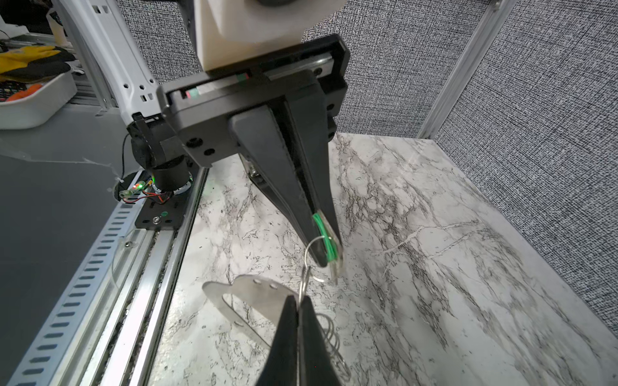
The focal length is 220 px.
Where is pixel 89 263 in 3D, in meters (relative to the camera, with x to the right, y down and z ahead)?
(-0.309, 0.109, 0.318)

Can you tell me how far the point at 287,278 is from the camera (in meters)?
0.347

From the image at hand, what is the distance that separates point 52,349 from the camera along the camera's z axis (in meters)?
0.249

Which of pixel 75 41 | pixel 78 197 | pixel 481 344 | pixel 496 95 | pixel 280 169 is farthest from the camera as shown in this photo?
pixel 496 95

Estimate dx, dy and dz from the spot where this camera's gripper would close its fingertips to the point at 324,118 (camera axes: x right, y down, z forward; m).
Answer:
(0.013, -0.081, 0.012)

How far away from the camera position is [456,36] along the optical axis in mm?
625

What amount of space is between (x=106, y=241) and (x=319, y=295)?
1.141ft

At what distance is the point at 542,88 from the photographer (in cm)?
49.7

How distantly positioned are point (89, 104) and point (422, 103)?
102.2cm

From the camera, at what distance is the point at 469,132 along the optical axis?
2.179 feet

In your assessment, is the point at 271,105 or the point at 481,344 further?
the point at 481,344

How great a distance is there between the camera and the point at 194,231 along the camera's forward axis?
0.381 meters

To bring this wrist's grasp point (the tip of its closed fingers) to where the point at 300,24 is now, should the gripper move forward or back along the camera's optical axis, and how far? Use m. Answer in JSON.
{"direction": "back", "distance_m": 0.032}

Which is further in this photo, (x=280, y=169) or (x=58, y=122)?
(x=58, y=122)

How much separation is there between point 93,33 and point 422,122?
0.888 metres

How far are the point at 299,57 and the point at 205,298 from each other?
320 mm

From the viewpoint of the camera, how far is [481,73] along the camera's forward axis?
2.094 ft

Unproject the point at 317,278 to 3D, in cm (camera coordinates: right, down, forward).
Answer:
(2.8, 13.9, 34.3)

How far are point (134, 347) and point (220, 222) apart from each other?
19.1 centimetres

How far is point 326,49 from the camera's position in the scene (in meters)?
0.119

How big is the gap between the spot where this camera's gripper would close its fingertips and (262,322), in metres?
0.244

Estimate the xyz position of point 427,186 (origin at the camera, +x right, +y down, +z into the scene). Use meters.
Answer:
(0.337, 0.002, 0.568)

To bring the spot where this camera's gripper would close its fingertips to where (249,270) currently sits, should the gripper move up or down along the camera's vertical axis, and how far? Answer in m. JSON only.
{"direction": "down", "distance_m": 0.077}

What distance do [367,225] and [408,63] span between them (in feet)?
1.684

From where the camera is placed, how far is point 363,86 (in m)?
0.686

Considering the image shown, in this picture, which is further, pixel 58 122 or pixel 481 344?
pixel 58 122

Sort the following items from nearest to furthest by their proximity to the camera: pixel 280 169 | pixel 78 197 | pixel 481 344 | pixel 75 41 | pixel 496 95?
pixel 280 169 < pixel 481 344 < pixel 78 197 < pixel 75 41 < pixel 496 95
